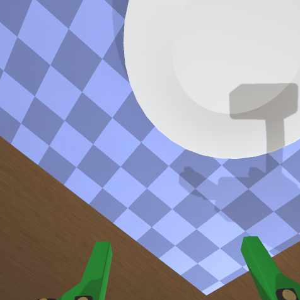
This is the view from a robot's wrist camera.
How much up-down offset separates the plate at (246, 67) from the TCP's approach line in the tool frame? 6.6 centimeters up.
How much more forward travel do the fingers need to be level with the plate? 17.9 centimeters.
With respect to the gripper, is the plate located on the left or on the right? Right.
